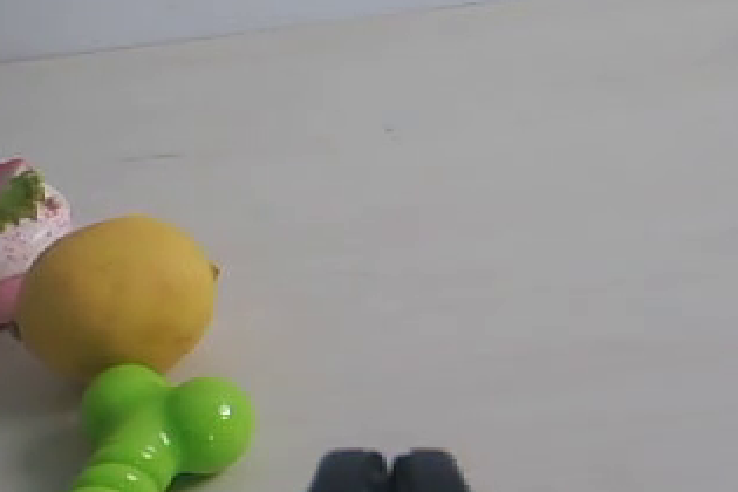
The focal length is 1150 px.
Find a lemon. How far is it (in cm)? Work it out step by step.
Location: (118, 294)
Opposite edges: (17, 305), (213, 287)
Size in the image = √((213 − 17)² + (305 − 287)²) = 197 px
Real size ≈ 6.6 cm
Distance = focal length × real size ÷ size in the image = 1150 × 6.6 ÷ 197 = 38.5 cm
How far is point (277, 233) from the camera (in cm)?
49.6
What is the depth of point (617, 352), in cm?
41.3
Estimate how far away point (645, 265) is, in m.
0.456
